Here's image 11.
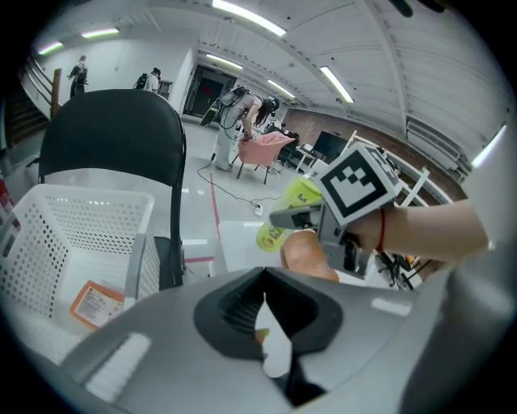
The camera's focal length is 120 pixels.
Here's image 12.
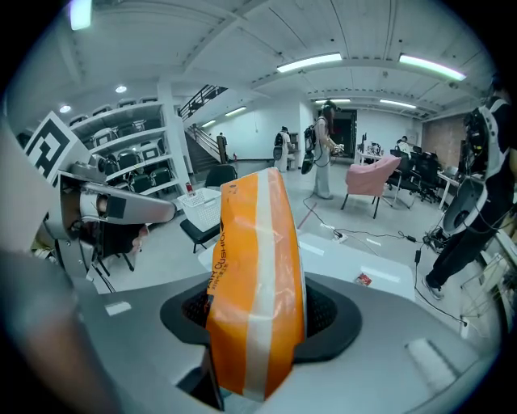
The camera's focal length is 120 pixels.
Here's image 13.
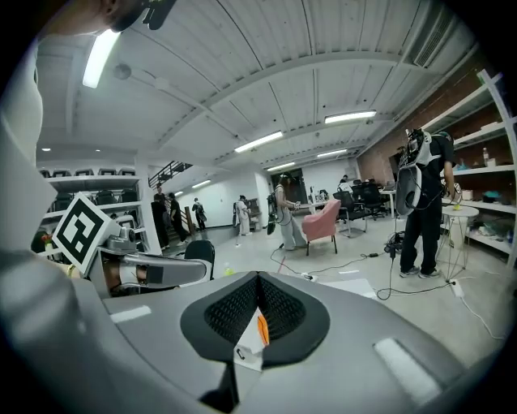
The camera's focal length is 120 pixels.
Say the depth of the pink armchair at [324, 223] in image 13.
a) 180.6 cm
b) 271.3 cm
a) 180.6 cm
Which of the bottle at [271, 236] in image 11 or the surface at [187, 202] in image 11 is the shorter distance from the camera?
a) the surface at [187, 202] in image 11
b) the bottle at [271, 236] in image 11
b) the bottle at [271, 236] in image 11
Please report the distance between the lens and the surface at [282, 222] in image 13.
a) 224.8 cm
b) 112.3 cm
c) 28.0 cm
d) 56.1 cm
a) 224.8 cm
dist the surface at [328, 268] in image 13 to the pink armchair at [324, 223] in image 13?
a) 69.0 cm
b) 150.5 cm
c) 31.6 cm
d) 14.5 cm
a) 69.0 cm
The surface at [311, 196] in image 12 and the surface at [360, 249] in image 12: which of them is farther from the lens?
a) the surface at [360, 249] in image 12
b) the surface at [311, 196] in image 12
b) the surface at [311, 196] in image 12
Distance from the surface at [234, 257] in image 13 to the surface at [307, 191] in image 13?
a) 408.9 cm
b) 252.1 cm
a) 408.9 cm
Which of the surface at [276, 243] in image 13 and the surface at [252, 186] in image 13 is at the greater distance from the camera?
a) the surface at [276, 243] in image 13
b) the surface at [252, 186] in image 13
b) the surface at [252, 186] in image 13
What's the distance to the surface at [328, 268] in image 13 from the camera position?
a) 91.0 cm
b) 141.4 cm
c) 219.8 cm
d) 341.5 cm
b) 141.4 cm
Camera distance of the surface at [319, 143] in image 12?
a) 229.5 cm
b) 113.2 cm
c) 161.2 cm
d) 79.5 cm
c) 161.2 cm
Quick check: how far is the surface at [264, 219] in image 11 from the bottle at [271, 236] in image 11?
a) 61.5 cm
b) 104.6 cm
b) 104.6 cm
